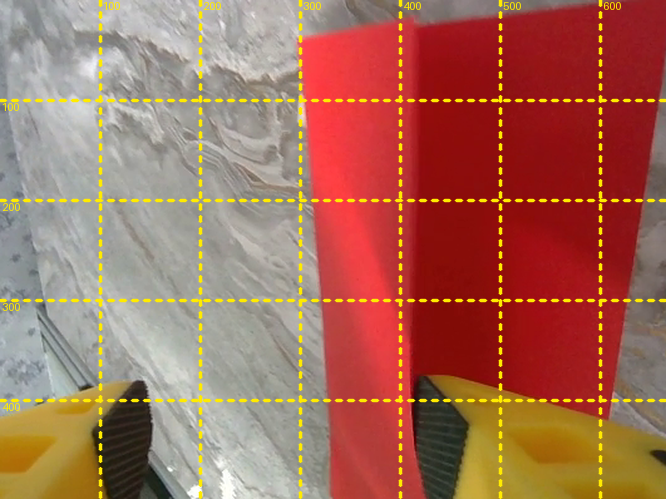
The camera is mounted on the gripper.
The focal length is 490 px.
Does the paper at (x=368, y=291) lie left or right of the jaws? right
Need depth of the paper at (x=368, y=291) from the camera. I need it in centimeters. 16.9 centimetres
